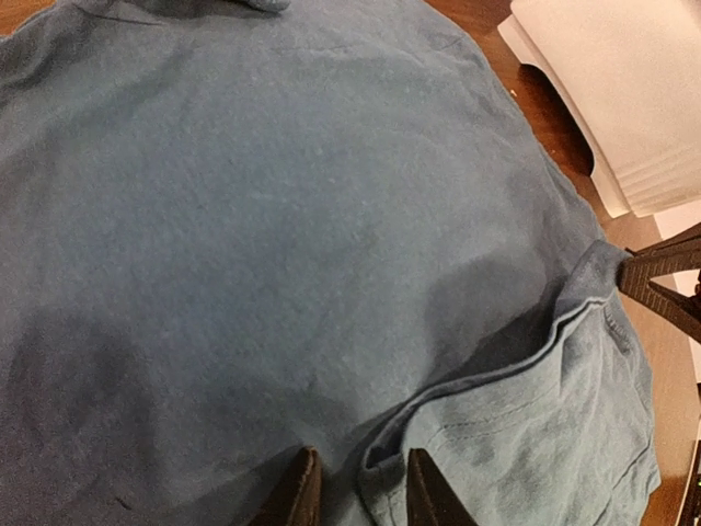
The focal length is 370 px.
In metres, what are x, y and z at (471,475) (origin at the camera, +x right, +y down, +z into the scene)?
(0.041, 0.075, 0.119)

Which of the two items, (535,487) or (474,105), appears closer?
(535,487)

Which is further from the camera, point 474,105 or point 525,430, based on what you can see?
point 474,105

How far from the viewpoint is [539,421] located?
0.448ft

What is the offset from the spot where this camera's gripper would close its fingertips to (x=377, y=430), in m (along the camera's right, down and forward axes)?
(0.004, -0.005, 0.014)

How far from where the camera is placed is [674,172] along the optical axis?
0.707 feet

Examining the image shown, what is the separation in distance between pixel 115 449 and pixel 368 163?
0.408 feet

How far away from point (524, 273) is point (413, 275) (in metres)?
0.070

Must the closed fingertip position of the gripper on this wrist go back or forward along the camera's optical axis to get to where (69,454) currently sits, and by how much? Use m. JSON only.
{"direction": "back", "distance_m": 0.030}

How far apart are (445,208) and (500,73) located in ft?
0.546

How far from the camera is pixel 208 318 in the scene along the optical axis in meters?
0.092

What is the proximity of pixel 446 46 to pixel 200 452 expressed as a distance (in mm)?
225

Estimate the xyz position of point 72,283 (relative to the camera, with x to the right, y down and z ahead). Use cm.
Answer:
(-7.3, 0.2, 7.4)

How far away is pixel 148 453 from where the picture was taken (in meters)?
0.074

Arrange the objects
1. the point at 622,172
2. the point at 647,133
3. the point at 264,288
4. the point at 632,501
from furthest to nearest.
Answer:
the point at 622,172
the point at 647,133
the point at 632,501
the point at 264,288

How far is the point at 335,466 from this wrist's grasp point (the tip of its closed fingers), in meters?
0.010

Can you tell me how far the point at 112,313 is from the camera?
0.079 meters

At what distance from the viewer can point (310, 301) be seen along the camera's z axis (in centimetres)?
10.9

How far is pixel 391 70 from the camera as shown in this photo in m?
0.157

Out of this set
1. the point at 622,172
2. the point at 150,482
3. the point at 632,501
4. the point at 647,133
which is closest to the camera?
the point at 150,482

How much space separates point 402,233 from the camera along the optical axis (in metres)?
0.135

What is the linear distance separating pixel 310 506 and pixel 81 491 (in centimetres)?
5.8

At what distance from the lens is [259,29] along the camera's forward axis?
12.5cm

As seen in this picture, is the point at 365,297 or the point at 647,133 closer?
the point at 365,297

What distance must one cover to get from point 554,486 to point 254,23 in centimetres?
23.9

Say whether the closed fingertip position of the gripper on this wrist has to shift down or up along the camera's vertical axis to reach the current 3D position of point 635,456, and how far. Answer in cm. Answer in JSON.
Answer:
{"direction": "down", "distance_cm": 7.4}

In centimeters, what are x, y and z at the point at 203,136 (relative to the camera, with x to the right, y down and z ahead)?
(-4.9, -4.3, 10.4)
